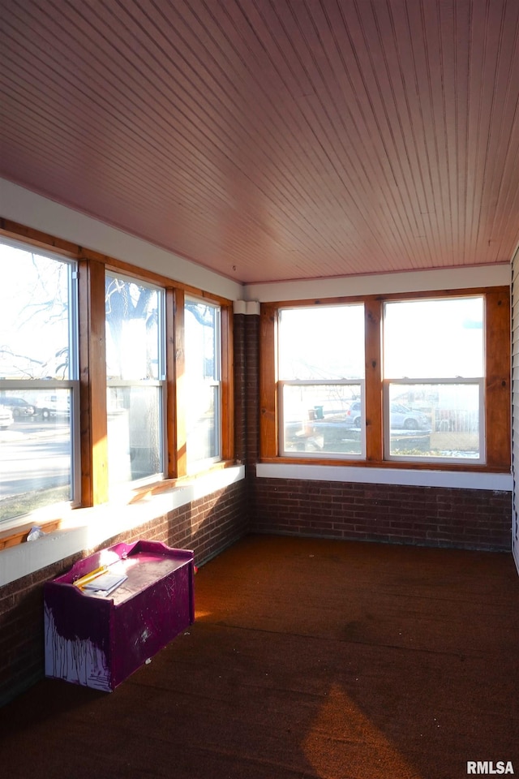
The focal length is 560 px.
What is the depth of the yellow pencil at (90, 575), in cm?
349.6
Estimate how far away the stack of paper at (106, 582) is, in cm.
341.2
